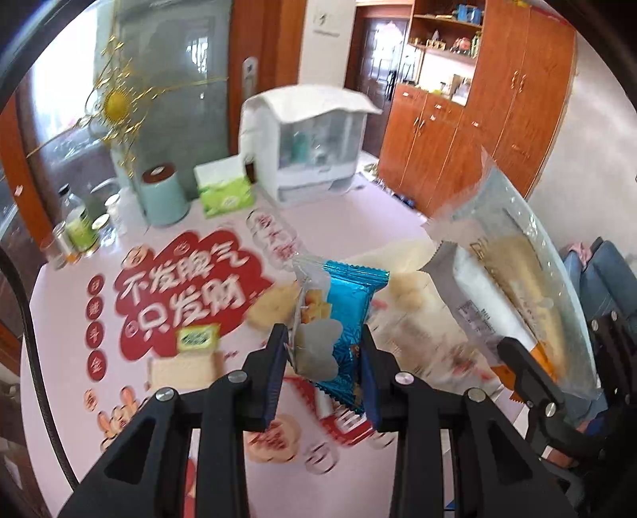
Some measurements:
[request] How much more distant than the small green packet at (x=197, y=339) is the mint canister at (x=163, y=197) in centimetres? Tell me briefly.
[reply] 13.5 centimetres more distance.
[request] Depth to the cream tray at (x=398, y=255), please. Give it in centimetres. Tell me briefly.
[reply] 45.0 centimetres from the camera.
[request] I need to know: is the green tissue box at (x=225, y=195) nearer the camera than the round pale snack at (x=273, y=307) is? Reply YES or NO.
[reply] NO.
[request] How far away does the small blue snack packet at (x=339, y=319) sit from the point where this was shot in centimetres? Tell me briefly.
[reply] About 10.4 centimetres from the camera.
